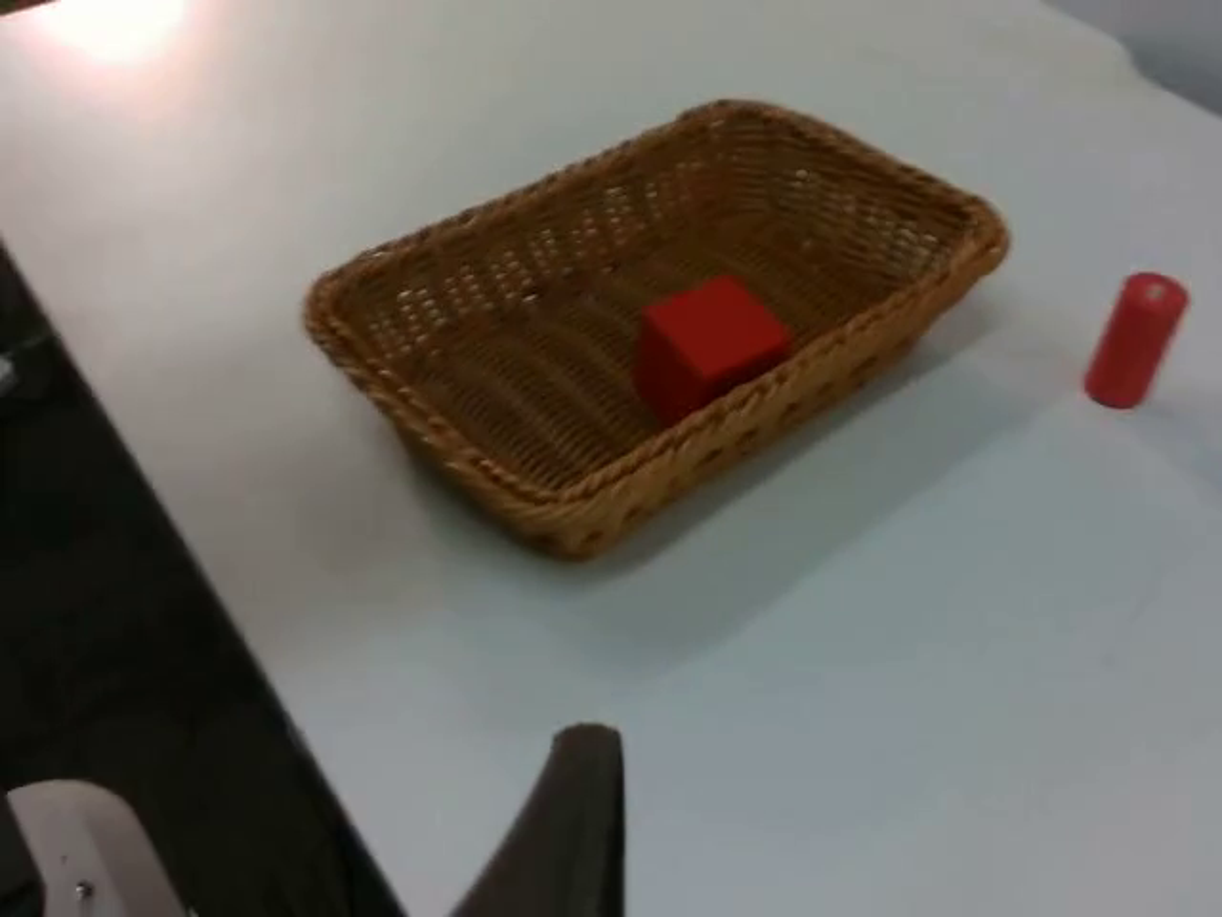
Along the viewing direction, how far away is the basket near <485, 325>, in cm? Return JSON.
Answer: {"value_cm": 57.7}
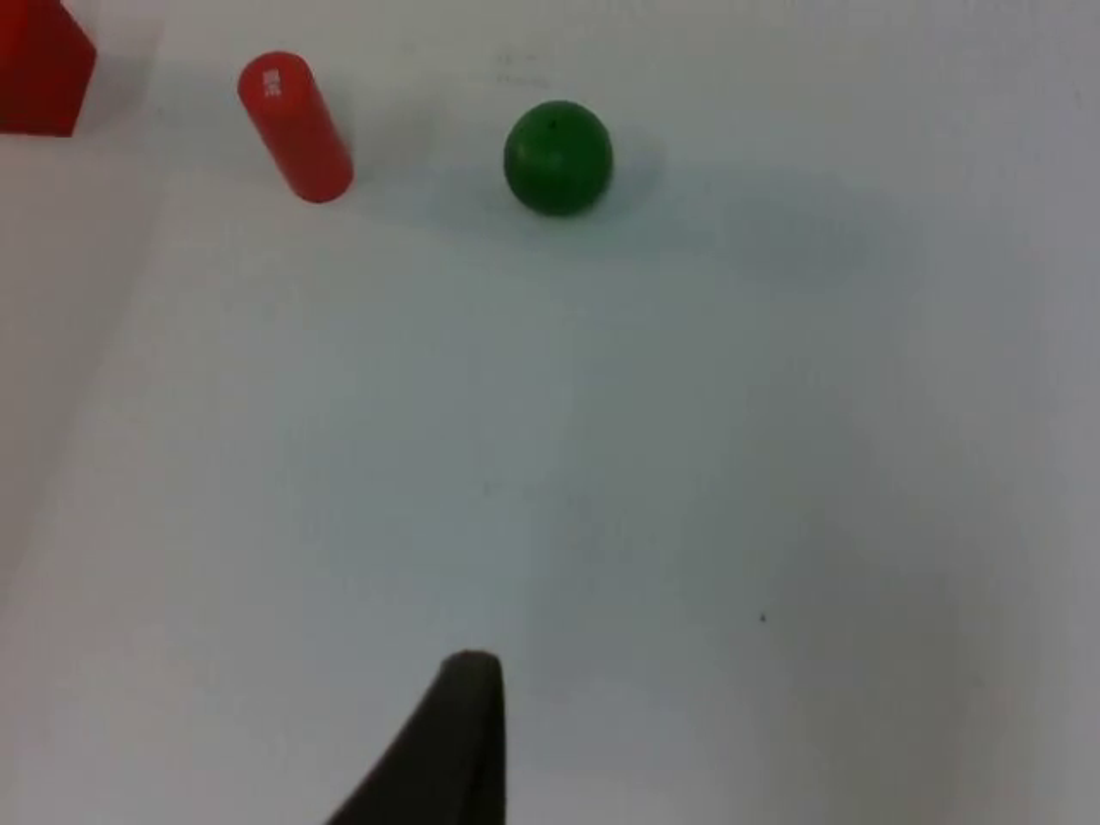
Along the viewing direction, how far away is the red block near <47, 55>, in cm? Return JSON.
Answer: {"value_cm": 45.5}
